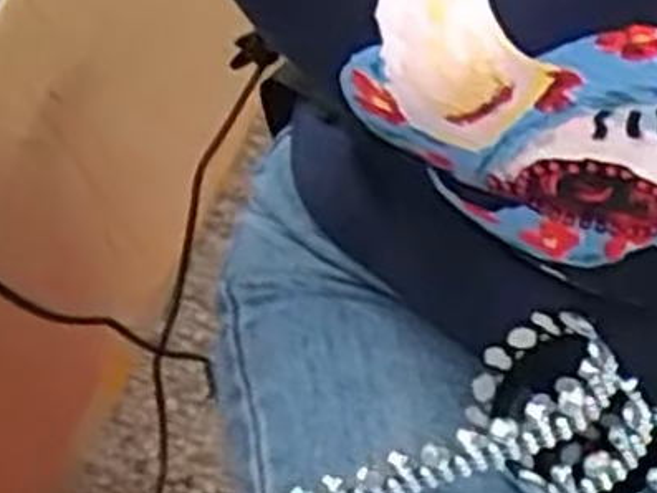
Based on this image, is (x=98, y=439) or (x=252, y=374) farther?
(x=98, y=439)

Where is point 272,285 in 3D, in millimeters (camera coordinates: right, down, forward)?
(-23, 16, 484)

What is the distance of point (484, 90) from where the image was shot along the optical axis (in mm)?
292

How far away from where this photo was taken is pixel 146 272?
81.8 centimetres

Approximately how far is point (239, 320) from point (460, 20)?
0.770ft

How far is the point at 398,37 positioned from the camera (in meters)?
0.297

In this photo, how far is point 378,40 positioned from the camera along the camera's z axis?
301 millimetres

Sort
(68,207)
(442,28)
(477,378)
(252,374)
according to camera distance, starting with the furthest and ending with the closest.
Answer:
1. (68,207)
2. (252,374)
3. (477,378)
4. (442,28)

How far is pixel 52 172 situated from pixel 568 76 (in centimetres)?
51.8

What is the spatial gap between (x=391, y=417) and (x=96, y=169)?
41.2 centimetres

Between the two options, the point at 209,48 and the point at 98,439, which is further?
the point at 98,439

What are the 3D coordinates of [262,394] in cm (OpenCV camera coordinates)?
(-2.5, 5.8, 45.8)

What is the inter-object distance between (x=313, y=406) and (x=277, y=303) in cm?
5.8

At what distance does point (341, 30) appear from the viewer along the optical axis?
1.000ft

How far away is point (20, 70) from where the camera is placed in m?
0.719

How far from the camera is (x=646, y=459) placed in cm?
39.6

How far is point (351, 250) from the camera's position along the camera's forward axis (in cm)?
48.3

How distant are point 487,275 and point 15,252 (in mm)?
402

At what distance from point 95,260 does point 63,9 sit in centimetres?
15.9

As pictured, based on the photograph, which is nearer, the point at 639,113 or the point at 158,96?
the point at 639,113

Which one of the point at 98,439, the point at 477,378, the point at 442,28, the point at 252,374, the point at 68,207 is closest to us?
the point at 442,28

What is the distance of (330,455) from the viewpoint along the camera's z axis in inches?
16.26

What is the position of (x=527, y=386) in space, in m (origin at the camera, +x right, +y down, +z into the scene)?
(0.073, 0.052, 0.429)
